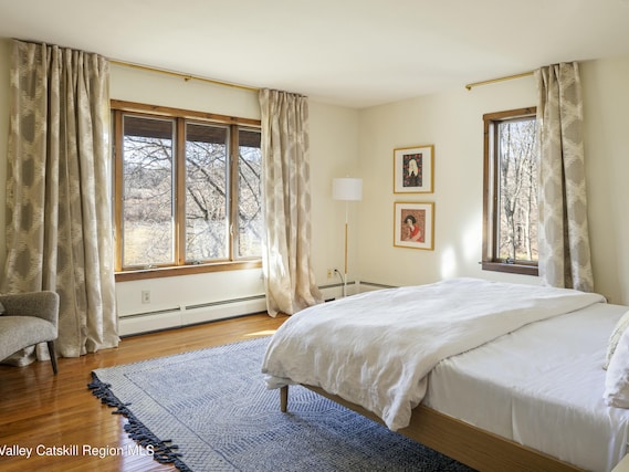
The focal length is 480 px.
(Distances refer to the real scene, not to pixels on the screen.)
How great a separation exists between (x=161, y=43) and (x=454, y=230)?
344cm

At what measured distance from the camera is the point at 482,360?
2.00 meters

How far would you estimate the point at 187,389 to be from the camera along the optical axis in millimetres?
3156

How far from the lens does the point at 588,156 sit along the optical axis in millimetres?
4221

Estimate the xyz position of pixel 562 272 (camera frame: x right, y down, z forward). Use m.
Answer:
(2.15, 0.32, 4.21)

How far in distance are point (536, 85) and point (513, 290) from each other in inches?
84.3

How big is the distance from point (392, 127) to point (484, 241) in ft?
5.96

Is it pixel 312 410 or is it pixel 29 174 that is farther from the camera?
pixel 29 174

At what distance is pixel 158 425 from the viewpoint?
2.65 metres

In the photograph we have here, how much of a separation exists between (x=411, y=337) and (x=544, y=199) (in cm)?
277

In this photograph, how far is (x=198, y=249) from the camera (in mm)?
4958

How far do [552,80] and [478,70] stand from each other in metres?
0.64

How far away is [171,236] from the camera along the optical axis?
4760mm

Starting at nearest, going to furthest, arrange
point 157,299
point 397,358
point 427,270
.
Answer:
1. point 397,358
2. point 157,299
3. point 427,270

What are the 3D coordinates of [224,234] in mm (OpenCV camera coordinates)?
(-978, -12, 5157)

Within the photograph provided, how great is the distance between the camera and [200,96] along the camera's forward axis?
15.8 ft

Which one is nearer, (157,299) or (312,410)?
(312,410)

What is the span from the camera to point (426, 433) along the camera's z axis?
2019 mm

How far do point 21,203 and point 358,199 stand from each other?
3510mm

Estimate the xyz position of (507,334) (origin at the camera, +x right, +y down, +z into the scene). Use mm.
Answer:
(949, 484, 2365)

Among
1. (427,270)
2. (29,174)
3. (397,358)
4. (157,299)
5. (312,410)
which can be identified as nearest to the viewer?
(397,358)

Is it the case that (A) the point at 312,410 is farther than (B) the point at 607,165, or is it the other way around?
(B) the point at 607,165

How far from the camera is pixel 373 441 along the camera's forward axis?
98.0 inches
